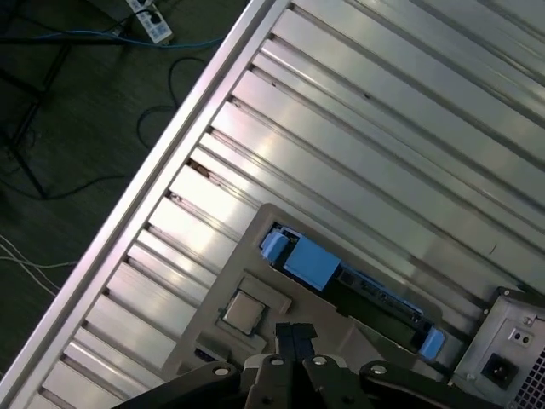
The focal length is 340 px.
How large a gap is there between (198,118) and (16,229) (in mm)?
1185

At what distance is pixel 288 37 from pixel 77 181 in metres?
1.094

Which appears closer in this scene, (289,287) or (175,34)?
(289,287)

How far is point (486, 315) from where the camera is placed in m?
0.347

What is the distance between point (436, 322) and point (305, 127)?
242 mm

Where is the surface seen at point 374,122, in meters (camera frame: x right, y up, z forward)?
(0.111, 0.092, 0.359)

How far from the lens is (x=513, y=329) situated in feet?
1.062

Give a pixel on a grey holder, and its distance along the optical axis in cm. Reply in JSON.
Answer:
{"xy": [205, 327], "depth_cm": 33.8}

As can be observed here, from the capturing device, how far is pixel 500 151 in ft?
1.174

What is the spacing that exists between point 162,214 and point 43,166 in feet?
3.612

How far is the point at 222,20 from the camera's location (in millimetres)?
1226

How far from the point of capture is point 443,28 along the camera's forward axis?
0.363 meters

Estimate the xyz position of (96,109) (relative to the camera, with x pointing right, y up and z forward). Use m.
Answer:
(-0.622, 0.354, 1.199)

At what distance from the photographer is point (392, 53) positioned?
36.1cm

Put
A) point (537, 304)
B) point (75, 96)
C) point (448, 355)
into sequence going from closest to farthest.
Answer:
point (537, 304), point (448, 355), point (75, 96)

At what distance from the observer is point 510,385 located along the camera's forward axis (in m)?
0.296

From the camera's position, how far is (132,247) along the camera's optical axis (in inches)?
13.82

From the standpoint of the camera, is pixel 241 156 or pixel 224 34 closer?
pixel 241 156
